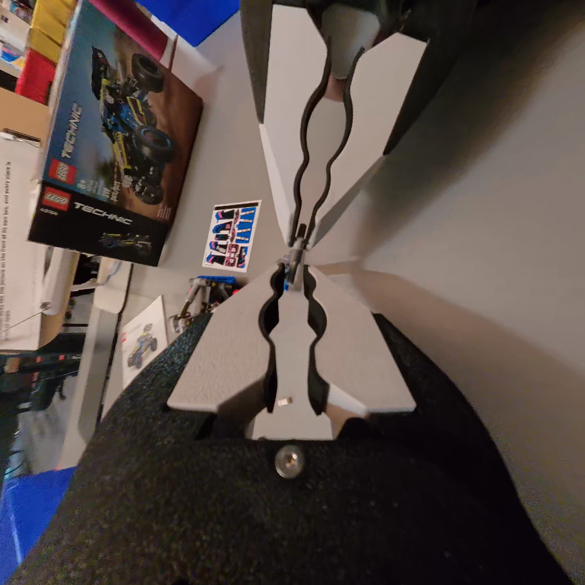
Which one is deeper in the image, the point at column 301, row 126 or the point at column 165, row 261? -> The point at column 165, row 261
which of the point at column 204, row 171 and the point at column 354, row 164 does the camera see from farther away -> The point at column 204, row 171
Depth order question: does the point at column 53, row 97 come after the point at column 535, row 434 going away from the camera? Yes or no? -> Yes
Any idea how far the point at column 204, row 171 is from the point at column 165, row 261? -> Roughly 144 mm
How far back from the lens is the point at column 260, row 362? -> Roughly 76 mm
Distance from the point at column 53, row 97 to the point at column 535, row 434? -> Roughly 501 mm
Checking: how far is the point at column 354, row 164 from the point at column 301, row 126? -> Roughly 31 mm
